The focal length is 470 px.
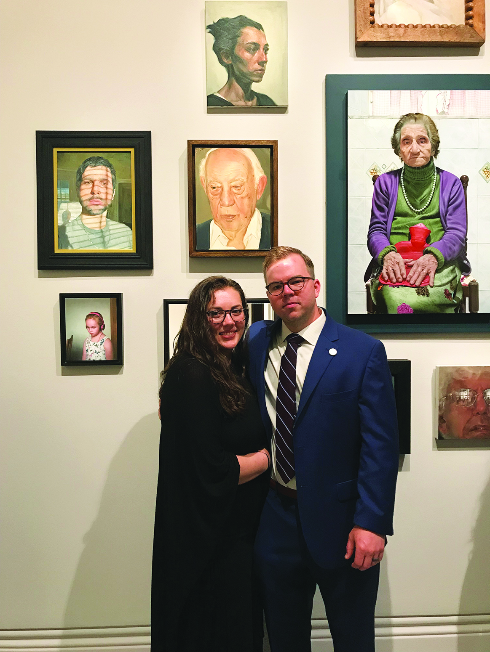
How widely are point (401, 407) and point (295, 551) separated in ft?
2.44

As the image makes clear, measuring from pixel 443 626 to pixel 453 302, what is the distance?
137 centimetres

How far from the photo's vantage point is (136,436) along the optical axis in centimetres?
194

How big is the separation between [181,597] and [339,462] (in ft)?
2.07

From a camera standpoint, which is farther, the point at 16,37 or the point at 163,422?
the point at 16,37

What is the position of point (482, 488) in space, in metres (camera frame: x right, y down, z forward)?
(1.00, 0.68, 1.97)

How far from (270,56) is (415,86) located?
60 cm

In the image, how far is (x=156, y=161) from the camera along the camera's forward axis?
1.89m

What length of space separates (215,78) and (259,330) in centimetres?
103

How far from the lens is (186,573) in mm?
1424

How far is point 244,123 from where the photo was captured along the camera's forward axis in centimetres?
188

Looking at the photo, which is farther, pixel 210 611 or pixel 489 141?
pixel 489 141

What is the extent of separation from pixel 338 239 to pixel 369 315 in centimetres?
33

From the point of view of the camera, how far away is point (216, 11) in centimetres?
184

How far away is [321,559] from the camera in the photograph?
142 centimetres

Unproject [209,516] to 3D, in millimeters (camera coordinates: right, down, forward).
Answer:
(-107, 577, 1419)

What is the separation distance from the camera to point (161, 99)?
1.87 metres

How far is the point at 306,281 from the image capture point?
1.45 meters

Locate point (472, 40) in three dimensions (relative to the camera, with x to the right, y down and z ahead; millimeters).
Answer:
(907, -1139, 1870)

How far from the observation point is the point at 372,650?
4.88 ft
